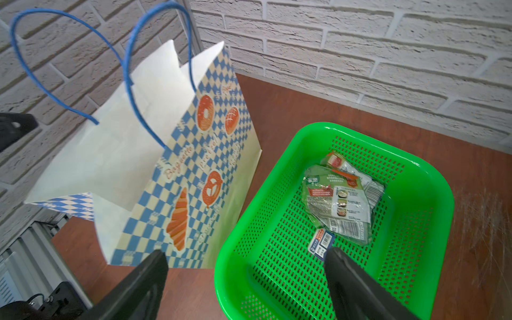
[request] After going 90 millimetres forward, am I still short of the small barcode sticker at pixel (321, 243)? Return a boolean.
[reply] True
[request] How much more forward travel do the fingers need to be level with the green perforated basket at pixel (432, 199) in mm? Use a full sentence.
[reply] The forward offset of the green perforated basket at pixel (432, 199) from the gripper's fingertips along the tool axis is 180 millimetres.
[request] from the fingertips, is the checked paper bag at pixel (193, 171) under 390 millimetres away
Return a boolean.
[reply] True
[request] Give the lateral move that would center the gripper on the small barcode sticker at pixel (321, 243). Answer in mm. Use a full sentence.
[reply] The off-center distance of the small barcode sticker at pixel (321, 243) from the gripper centerline is 145 millimetres to the right.
[request] What lateral offset separates the green perforated basket at pixel (432, 199) from the gripper's fingertips in mm? Use a full sentence.
[reply] The lateral shift required before the jaws line up with the green perforated basket at pixel (432, 199) is 308 millimetres to the right.
